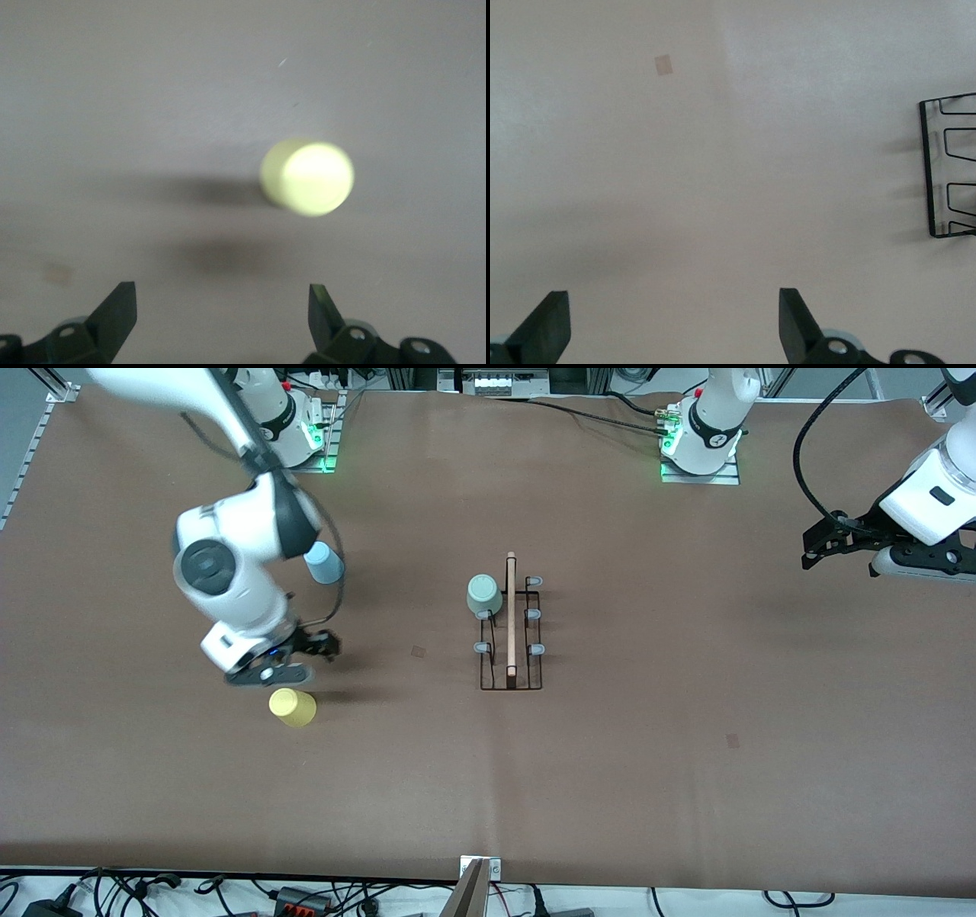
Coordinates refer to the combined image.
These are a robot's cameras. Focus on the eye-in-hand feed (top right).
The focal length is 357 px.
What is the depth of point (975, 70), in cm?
56.2
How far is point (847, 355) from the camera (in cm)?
9.9
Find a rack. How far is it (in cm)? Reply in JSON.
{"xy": [956, 166], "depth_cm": 57.5}
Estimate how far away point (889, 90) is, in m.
0.56
